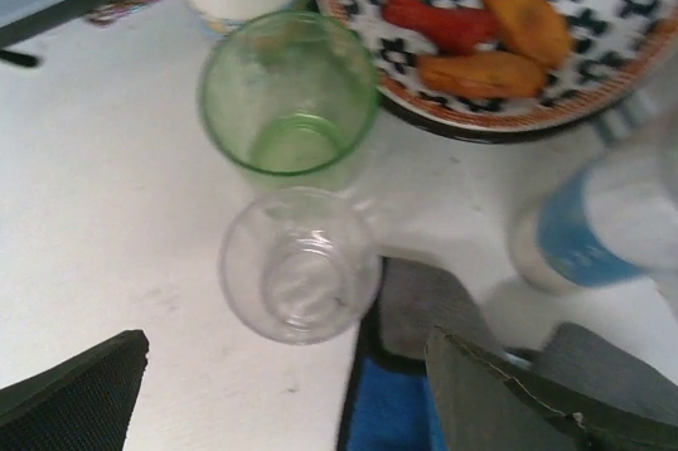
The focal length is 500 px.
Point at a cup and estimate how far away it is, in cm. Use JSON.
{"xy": [289, 85], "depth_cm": 28.4}
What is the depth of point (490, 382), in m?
0.10
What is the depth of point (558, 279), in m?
0.25
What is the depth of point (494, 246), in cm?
29.6
